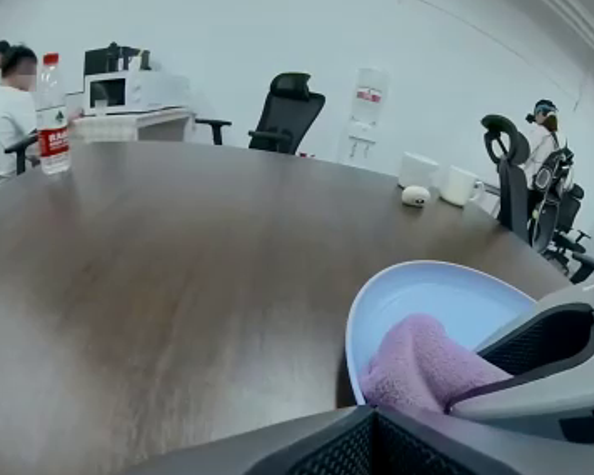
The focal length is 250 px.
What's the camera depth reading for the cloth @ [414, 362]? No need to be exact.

That's 0.11 meters.

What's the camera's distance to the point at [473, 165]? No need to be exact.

It's 2.39 meters away.

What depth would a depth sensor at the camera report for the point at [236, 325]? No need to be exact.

It's 0.18 meters away.

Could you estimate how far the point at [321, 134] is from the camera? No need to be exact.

Somewhere near 2.46 meters.

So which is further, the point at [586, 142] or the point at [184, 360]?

It would be the point at [586, 142].

